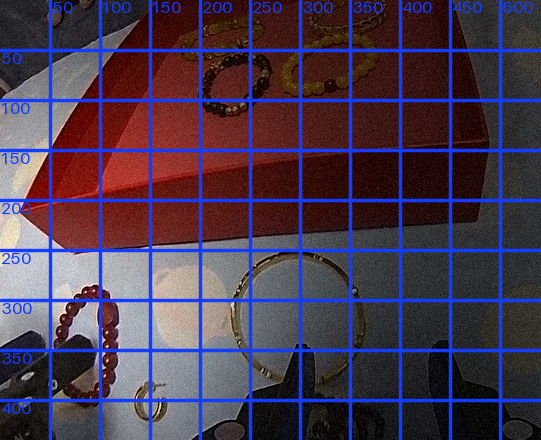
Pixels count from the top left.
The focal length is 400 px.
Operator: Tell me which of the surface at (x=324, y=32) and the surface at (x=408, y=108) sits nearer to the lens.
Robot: The surface at (x=408, y=108) is in front.
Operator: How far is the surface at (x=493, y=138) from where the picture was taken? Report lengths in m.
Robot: 0.168 m, roughly.
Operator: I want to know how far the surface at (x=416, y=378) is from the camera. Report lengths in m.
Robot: It's roughly 0.129 m from the lens.
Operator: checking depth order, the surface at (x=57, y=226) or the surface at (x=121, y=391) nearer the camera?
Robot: The surface at (x=121, y=391) is nearer the lens.
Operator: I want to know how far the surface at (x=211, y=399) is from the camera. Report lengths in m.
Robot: I'd estimate 0.156 m.
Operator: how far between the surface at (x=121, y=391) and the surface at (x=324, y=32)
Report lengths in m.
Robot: 0.255 m or so.
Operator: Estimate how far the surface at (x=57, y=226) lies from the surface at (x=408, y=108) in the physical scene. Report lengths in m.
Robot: Just about 0.207 m.
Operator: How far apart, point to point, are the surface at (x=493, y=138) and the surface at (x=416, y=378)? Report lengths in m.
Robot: I'd say 0.119 m.
